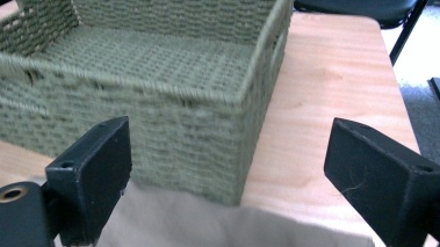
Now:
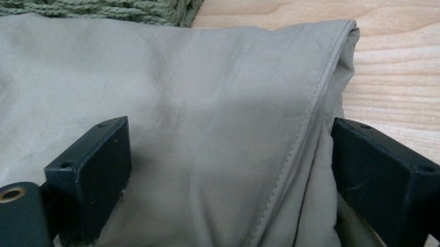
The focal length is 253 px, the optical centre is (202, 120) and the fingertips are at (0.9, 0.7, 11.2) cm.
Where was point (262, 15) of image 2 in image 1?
[297, 188]
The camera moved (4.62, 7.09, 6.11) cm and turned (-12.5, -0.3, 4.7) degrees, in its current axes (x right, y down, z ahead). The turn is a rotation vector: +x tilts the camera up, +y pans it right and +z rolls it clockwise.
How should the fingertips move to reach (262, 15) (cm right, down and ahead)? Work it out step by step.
In image 1: (297, 188)
Lens distortion: small
Without the rotation = (297, 188) rotated by (12.5, 0.3, -4.7) degrees = (299, 124)
Parallax in y = 124 − 15 = 109 px
Pixels from centre = 124 − 120 = 4 px
Depth = (focal length × move down − pixels from centre × move ahead) / parallax = (253 × 7.09 − 4 × 6.11) / 109 = (1793.77 − 24.44) / 109 = 1769.33 / 109 = 16.2 cm
Right of the camera = (x − centre x) × depth / focal length = (262 − 202) × 16.2 / 253 = 3.8 cm
Down from the camera = (y − centre y) × depth / focal length = (15 − 120) × 16.2 / 253 = -6.7 cm
Offset = (right, down, depth) − fingertips = (3.8, -6.7, 16.2) − (0.9, 0.7, 11.2) = (2.9, -7.4, 5.0) cm
Would closing now pinch that exact spot? no
